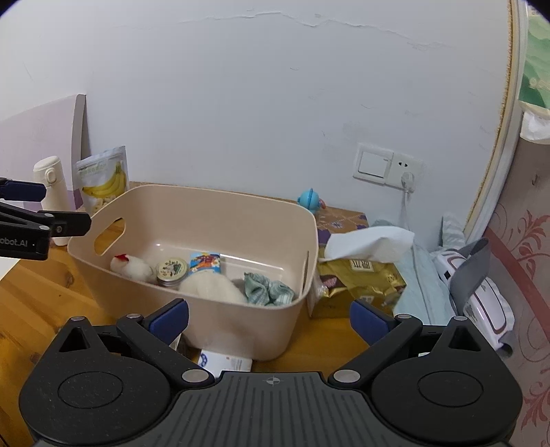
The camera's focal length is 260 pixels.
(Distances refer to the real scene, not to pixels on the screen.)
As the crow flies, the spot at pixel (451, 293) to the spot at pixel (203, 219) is 46.9 cm.
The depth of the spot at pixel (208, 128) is 56.2 cm.
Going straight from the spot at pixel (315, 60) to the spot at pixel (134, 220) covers 48.3 cm.
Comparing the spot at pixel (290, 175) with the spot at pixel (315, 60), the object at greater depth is the spot at pixel (290, 175).
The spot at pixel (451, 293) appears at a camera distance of 39.3 cm.
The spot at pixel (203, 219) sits 40.0 cm from the camera.
